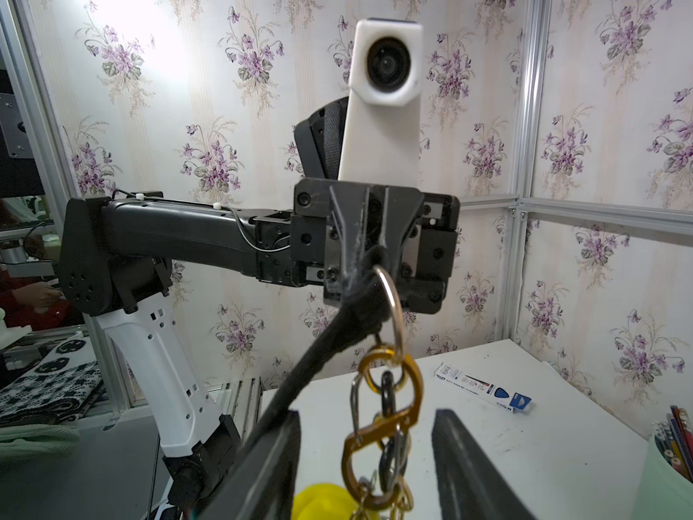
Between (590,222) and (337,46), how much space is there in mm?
654

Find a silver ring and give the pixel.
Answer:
[394, 307]

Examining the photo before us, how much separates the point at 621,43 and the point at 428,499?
2.719 ft

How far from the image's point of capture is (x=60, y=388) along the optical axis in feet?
2.312

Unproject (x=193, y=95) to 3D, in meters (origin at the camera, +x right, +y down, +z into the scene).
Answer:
(-0.300, -0.304, 0.590)

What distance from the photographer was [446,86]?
0.678 metres

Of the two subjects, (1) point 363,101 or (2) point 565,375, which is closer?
(1) point 363,101

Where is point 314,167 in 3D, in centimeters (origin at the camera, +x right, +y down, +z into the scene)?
(-2.6, -7.3, 24.7)

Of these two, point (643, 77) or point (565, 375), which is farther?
point (565, 375)

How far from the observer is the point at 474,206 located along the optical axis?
73.6 cm

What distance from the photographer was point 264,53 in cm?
59.5

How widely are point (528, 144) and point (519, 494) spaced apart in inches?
27.72

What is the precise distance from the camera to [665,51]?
1.509ft

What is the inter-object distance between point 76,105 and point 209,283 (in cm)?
38.5

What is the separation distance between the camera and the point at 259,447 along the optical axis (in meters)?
0.081

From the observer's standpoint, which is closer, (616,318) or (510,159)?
(616,318)

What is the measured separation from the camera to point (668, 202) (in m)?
0.477

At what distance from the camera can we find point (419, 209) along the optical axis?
0.483ft

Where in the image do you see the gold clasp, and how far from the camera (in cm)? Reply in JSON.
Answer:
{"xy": [384, 429], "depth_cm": 10.5}
